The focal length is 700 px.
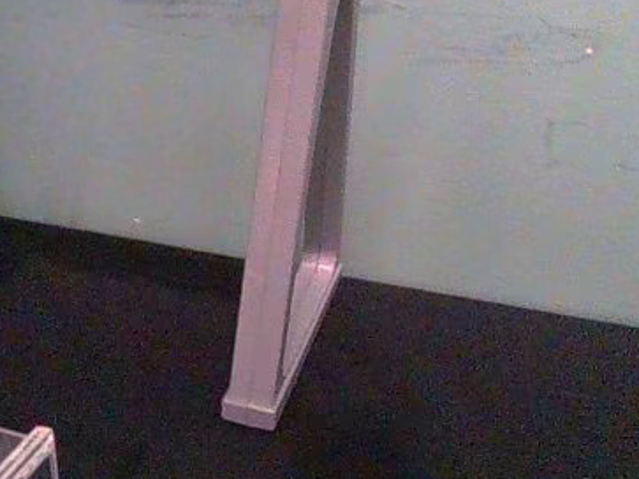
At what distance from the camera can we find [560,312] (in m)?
0.45

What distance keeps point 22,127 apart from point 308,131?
286mm

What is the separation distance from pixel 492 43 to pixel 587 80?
0.05 meters

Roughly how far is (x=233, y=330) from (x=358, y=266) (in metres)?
0.11

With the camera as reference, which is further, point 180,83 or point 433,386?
point 180,83

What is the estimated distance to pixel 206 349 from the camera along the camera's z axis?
0.36m

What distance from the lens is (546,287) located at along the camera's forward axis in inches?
17.70

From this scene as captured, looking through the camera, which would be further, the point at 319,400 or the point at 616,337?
the point at 616,337

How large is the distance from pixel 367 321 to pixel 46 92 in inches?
10.54

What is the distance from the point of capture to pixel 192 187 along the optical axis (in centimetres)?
47.4

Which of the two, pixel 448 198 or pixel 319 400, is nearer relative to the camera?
pixel 319 400

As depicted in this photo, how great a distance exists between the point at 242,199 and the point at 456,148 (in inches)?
5.55

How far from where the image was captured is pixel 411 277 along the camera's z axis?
1.515 ft

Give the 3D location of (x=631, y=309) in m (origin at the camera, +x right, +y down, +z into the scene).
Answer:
(0.187, 0.043, 0.445)

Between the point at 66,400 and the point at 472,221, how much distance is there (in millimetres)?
264

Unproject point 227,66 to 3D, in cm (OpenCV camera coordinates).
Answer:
(-5.8, -10.8, 44.0)

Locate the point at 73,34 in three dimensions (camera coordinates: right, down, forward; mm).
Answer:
(-162, -135, 449)

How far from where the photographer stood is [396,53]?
0.42 meters

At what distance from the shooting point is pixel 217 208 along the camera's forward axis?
0.48 m

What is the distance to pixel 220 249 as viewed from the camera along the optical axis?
1.598 feet

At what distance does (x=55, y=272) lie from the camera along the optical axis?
0.43 metres
